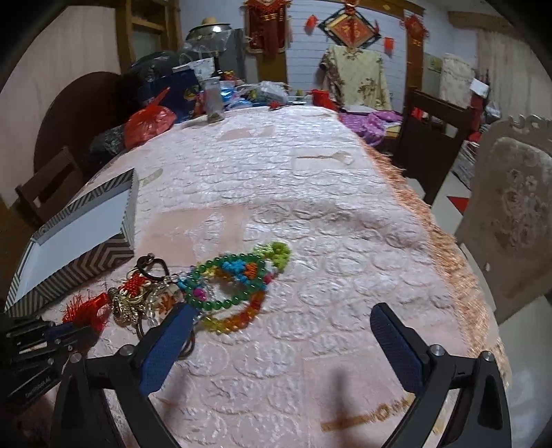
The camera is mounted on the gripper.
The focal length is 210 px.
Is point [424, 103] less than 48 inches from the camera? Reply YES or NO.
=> YES
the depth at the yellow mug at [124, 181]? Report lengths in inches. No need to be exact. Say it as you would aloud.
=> Can't see any yellow mug
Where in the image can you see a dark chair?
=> [431, 138]
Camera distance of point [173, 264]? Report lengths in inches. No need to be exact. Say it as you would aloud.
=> Eight inches
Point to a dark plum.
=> Can't see any dark plum
